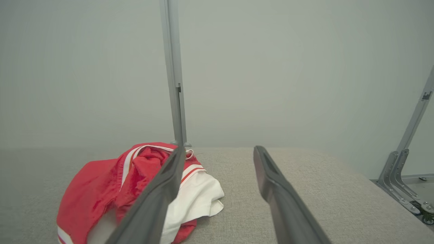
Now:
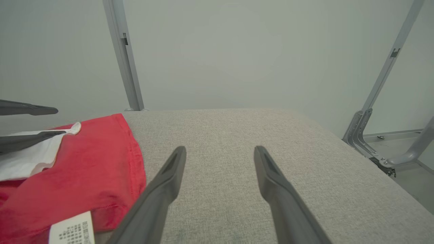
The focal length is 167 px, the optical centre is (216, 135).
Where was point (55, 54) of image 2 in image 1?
[124, 97]
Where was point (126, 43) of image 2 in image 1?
[179, 91]
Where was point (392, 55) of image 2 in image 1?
[423, 98]
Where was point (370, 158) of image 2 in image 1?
[411, 202]
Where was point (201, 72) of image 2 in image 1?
[237, 113]
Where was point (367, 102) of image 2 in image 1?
[401, 143]
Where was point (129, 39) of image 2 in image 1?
[182, 87]
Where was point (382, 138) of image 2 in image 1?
[425, 180]
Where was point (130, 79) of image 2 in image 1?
[178, 118]
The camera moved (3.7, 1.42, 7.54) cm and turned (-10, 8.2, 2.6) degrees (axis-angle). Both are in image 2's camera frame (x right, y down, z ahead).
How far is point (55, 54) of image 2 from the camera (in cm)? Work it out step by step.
Same point in image 1: (124, 97)
Lens distortion: too large to triangulate
Depth by eye: about 52.2 cm
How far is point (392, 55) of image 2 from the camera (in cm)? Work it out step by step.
Same point in image 1: (423, 98)
Lens distortion: too large to triangulate
Depth by eye: about 61.0 cm
